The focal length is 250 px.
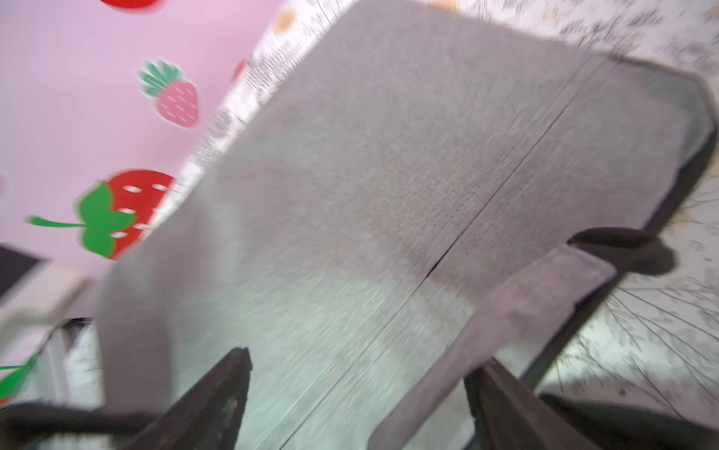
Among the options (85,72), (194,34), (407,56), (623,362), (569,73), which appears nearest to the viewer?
(623,362)

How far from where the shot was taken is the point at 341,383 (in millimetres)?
158

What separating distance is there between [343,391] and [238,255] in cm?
11.9

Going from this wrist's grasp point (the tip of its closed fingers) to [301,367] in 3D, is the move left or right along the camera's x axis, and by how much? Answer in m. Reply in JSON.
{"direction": "left", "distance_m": 0.036}

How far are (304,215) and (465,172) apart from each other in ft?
0.390

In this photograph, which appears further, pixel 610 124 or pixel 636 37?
pixel 636 37

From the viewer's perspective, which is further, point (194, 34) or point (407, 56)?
point (194, 34)

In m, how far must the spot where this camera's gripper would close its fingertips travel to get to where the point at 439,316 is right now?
0.079

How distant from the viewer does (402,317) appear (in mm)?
160

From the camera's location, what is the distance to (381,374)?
0.155 meters

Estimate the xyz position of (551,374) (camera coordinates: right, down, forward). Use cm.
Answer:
(12.6, 9.2, 16.2)

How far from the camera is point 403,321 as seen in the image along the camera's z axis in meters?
0.159

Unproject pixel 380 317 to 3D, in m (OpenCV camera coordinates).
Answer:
(0.017, 0.057, 0.162)

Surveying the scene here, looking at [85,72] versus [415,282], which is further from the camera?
[85,72]

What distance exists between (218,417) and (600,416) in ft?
0.663

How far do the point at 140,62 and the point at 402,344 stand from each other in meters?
0.445

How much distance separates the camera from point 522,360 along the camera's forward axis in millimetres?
140

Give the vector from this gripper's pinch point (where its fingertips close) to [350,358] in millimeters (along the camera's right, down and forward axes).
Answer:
(-3, 30, 65)

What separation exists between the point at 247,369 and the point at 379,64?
0.224 meters

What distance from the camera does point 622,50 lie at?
0.596 feet

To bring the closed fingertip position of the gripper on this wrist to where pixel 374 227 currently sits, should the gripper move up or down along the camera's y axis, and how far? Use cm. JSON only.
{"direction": "up", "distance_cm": 4.7}

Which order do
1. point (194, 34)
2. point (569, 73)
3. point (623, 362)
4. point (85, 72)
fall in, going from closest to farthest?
point (623, 362) → point (569, 73) → point (85, 72) → point (194, 34)

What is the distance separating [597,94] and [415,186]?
5.05 inches

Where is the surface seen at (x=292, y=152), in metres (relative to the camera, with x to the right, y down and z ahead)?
(-0.054, -0.055, 0.217)

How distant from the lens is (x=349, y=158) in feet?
0.653

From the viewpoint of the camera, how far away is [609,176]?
15.1 cm

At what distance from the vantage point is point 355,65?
226 millimetres
